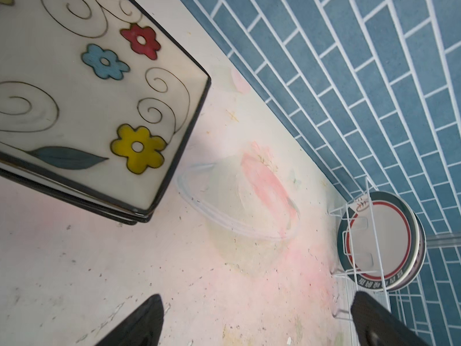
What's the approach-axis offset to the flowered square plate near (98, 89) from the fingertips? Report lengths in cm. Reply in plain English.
Along the tool axis, the flowered square plate near (98, 89) sits beyond the tool tip by 14.0 centimeters.
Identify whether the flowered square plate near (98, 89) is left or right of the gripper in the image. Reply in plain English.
Relative to the gripper, the flowered square plate near (98, 89) is on the left.
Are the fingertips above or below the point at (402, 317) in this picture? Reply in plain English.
The fingertips appear above the point at (402, 317) in the picture.
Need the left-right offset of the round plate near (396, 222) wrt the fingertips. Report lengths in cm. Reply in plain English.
The left-right offset of the round plate near (396, 222) with respect to the end effector is 27.3 centimeters right.
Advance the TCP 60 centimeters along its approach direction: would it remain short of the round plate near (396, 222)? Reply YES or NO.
NO.
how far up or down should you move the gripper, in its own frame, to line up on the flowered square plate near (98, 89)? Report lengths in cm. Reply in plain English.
The up/down offset of the flowered square plate near (98, 89) from the tool axis, in the tool frame, is 8.1 centimeters up.
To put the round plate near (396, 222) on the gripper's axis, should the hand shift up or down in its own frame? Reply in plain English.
In the gripper's frame, the vertical direction toward the round plate near (396, 222) is down.
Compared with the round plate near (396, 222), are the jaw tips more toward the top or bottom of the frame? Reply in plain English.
The jaw tips are nearer the bottom of the frame than the round plate near (396, 222).
